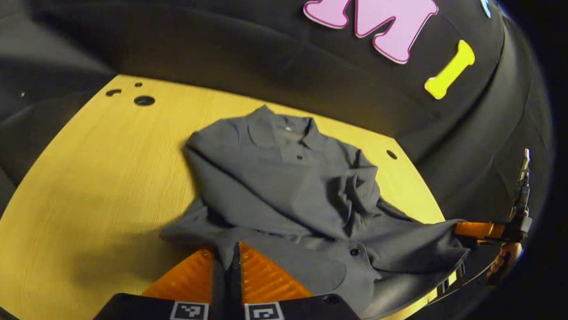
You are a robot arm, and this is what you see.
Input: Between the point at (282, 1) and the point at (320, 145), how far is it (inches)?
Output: About 16.9 in.
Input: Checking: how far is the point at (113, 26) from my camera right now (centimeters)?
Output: About 30.3 cm.
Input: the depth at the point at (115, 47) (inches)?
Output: About 14.3 in.
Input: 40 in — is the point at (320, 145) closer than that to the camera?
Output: Yes.
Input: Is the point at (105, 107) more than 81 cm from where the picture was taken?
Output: No.
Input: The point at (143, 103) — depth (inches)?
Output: About 16.7 in.
